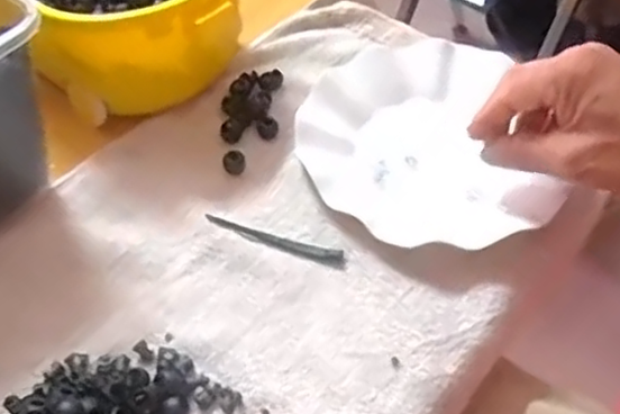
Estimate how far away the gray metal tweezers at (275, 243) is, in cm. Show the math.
Edge pixels: (210, 223), (346, 260)
Real span across the view ≈ 8.9 cm
Span in pixels = √((346 − 210)² + (260 − 223)²) = 141 px
Focal length ≈ 750 px
Depth = focal length × real span ÷ span in pixels = 750 × 8.9 ÷ 141 = 47.3 cm
